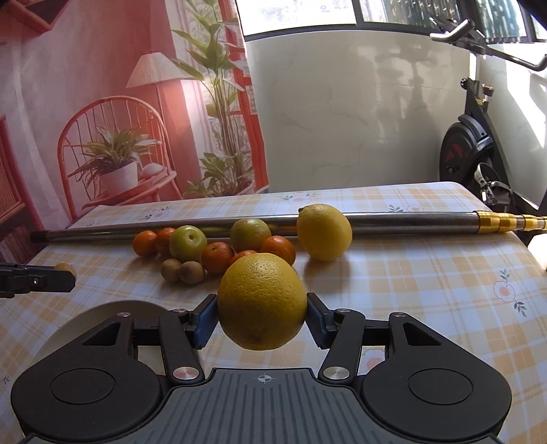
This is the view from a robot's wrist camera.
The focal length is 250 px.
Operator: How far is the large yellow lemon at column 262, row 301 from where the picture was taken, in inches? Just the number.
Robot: 4.4
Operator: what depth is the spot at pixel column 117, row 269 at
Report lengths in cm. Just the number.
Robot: 32.9
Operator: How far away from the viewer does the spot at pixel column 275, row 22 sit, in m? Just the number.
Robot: 1.048
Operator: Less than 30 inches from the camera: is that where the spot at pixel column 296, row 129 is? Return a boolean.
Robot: false
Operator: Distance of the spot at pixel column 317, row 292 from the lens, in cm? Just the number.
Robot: 23.6
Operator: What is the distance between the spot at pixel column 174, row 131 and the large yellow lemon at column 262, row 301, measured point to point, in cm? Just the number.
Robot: 91.4
